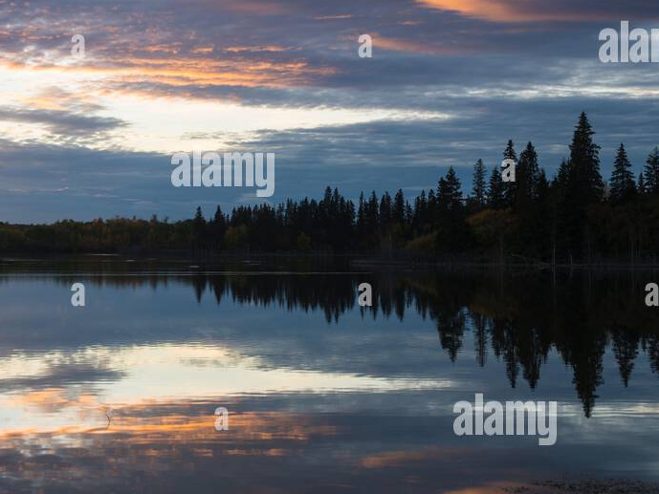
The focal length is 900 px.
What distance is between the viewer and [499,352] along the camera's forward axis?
110ft

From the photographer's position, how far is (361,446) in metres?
17.7

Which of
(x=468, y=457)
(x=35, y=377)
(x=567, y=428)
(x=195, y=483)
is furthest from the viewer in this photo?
(x=35, y=377)

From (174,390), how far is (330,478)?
10.1m

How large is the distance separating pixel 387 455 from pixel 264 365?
43.1 ft

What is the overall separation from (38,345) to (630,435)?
22.7m

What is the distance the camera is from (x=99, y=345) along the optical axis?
3454 centimetres

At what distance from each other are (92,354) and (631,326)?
25.3 meters

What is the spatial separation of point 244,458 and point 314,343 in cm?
2015

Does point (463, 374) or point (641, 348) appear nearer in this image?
point (463, 374)

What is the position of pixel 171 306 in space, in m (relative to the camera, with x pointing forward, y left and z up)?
(58.78, 10.48, -3.96)

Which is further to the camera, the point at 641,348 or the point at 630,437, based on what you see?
the point at 641,348

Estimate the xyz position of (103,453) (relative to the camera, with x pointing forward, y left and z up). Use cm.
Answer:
(1638, 419, -384)

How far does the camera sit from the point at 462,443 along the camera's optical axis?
18238mm

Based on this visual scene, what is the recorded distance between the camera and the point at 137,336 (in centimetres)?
3853

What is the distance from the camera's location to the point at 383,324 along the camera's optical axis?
4570 centimetres

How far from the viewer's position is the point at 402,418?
2089 centimetres

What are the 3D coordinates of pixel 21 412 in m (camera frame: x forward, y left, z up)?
(20.16, 7.11, -3.84)

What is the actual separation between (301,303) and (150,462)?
4564 centimetres

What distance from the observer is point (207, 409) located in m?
21.5

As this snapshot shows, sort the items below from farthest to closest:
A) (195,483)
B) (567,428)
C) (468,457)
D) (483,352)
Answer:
(483,352), (567,428), (468,457), (195,483)

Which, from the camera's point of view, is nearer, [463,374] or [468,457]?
[468,457]

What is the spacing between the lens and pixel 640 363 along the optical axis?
30.6 metres
